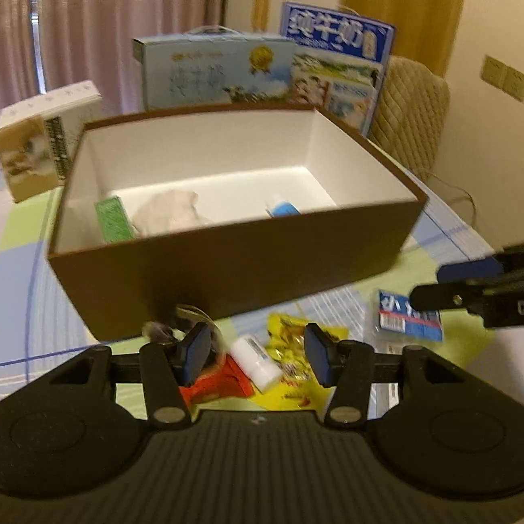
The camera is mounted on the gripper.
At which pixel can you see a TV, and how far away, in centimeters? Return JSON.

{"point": null, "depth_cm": null}

6 centimeters wide hole, the small white bottle pass or not
Return JSON.

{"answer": true}

